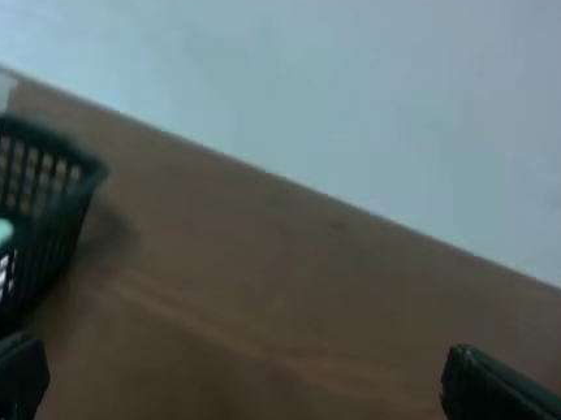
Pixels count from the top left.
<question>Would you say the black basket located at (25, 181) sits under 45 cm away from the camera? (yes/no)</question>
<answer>yes</answer>
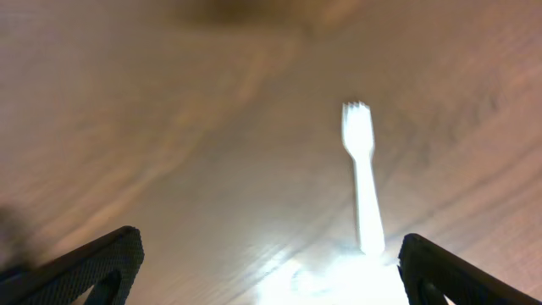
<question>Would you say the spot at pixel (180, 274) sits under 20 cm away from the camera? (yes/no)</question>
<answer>no</answer>
